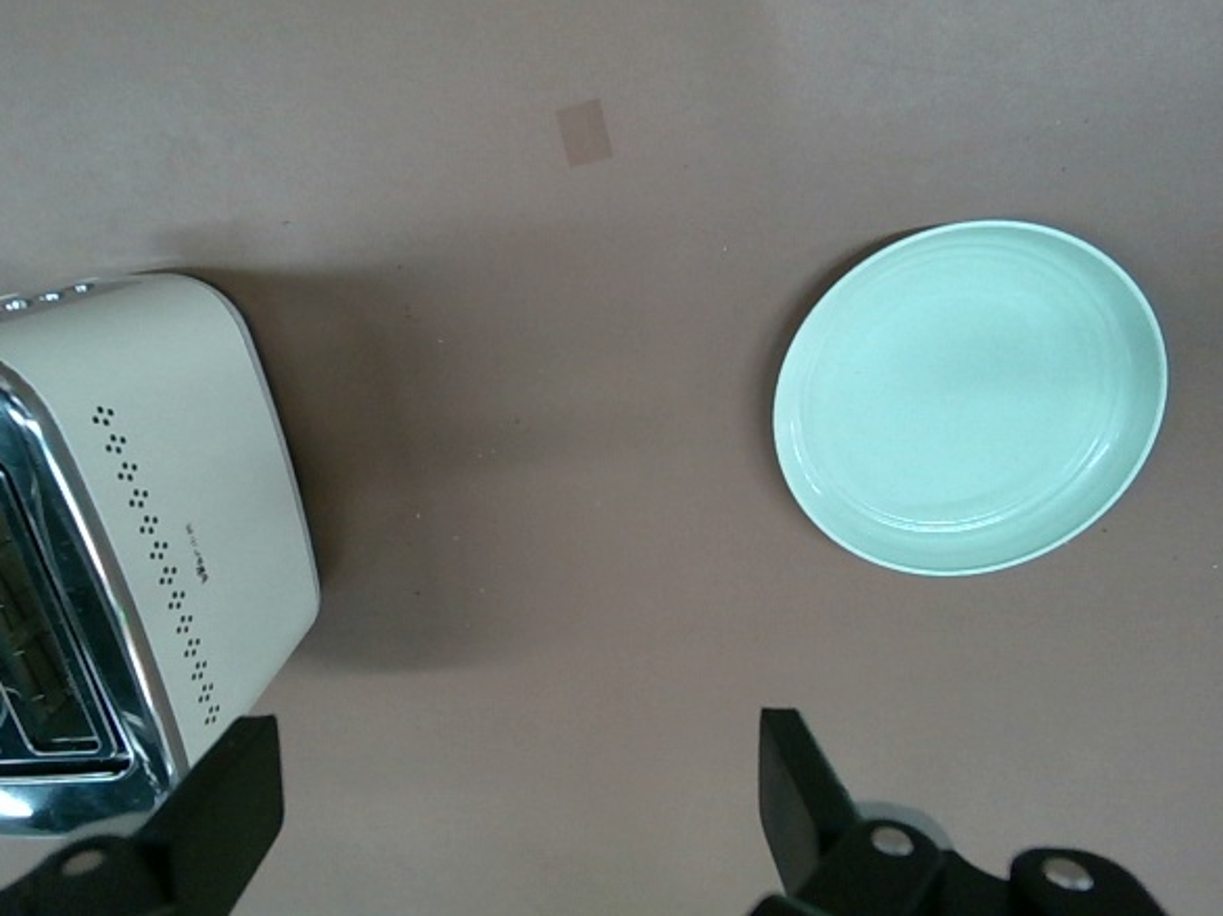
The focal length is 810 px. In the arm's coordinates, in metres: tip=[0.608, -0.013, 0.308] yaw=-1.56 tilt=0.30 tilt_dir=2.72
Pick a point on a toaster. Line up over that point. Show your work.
Toaster: pixel (103, 514)
Going straight down, the gripper lands at: (628, 337)
Error right in the image ≈ -0.208 m
Error up in the image ≈ -0.034 m
Image right, in the arm's axes = (cos(yaw), sin(yaw)) = (cos(-1.56), sin(-1.56)) = (0.011, -1.000)
Image up, in the arm's axes = (-sin(yaw), cos(yaw)) = (1.000, 0.011)
Move = error right × image right + error up × image up = -0.208 × (0.011, -1.000) + (-0.034) × (1.000, 0.011) = (-0.036, 0.208) m
Target = tip + move = (0.608, -0.013) + (-0.036, 0.208) = (0.572, 0.195) m
Length of the move = √((-0.036)² + 0.208²) = 0.211 m
Lined up to begin with (within 0.02 m)? 0.211 ≥ 0.02, so no
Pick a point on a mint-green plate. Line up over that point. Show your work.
Mint-green plate: pixel (971, 395)
Going straight down, the gripper lands at: (628, 337)
Error right in the image ≈ 0.188 m
Error up in the image ≈ -0.030 m
Image right, in the arm's axes = (cos(yaw), sin(yaw)) = (cos(-1.56), sin(-1.56)) = (0.011, -1.000)
Image up, in the arm's axes = (-sin(yaw), cos(yaw)) = (1.000, 0.011)
Move = error right × image right + error up × image up = 0.188 × (0.011, -1.000) + (-0.030) × (1.000, 0.011) = (-0.028, -0.188) m
Target = tip + move = (0.608, -0.013) + (-0.028, -0.188) = (0.580, -0.201) m
Length of the move = √((-0.028)² + (-0.188)²) = 0.190 m
Lined up to begin with (within 0.02 m)? 0.190 ≥ 0.02, so no
